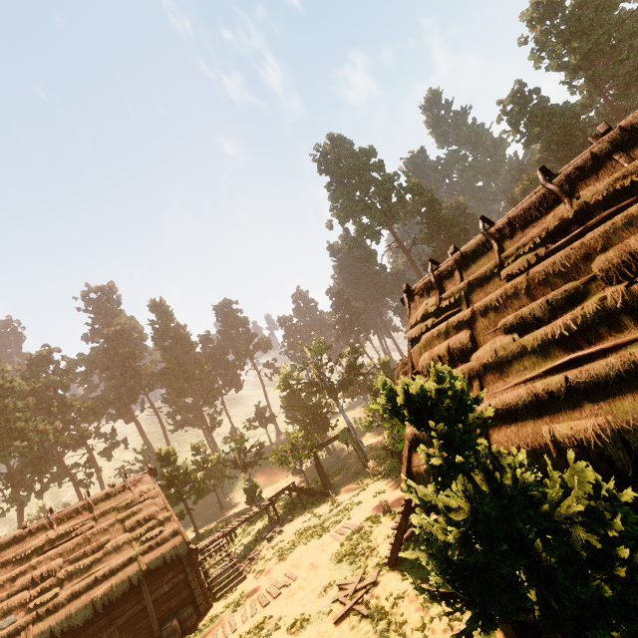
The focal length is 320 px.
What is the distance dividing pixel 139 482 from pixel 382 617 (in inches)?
669

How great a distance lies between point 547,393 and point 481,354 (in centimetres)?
167

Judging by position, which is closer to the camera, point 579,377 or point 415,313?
point 579,377

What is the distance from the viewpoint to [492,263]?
8.13 metres

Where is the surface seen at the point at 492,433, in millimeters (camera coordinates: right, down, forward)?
(3321, 2179, 6090)

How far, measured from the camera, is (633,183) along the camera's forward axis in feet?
19.7

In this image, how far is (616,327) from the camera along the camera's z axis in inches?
203

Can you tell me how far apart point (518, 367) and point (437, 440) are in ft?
12.2

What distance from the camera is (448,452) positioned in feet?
12.3

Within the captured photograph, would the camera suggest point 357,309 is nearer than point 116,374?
No

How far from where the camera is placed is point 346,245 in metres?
64.6

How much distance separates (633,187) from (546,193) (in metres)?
1.76

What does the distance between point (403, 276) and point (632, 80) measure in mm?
43550

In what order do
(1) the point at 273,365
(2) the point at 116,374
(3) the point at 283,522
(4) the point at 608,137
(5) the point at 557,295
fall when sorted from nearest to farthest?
(5) the point at 557,295, (4) the point at 608,137, (3) the point at 283,522, (2) the point at 116,374, (1) the point at 273,365

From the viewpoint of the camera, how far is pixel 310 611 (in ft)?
35.9

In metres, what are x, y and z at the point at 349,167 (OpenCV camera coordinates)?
(5.94, -29.49, 62.28)

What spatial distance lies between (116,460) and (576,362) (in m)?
89.7

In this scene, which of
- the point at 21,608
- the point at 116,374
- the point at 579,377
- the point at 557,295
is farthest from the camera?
the point at 116,374

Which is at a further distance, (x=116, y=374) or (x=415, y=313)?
(x=116, y=374)

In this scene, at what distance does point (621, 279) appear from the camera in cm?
535

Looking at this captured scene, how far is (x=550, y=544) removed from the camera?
3.66 m

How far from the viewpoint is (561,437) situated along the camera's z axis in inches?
194

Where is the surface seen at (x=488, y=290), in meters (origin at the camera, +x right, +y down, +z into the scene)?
(4.29, -0.72, 8.05)
